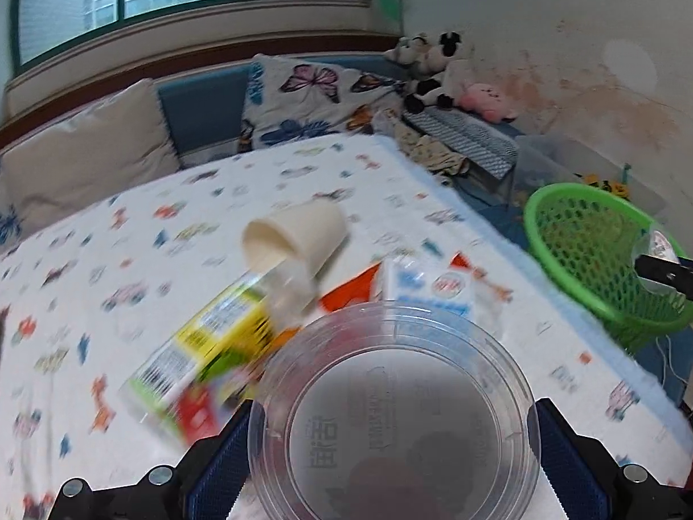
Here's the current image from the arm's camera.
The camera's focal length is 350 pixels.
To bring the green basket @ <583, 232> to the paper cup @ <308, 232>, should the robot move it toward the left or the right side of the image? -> left
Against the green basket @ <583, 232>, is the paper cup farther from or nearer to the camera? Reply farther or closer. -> closer
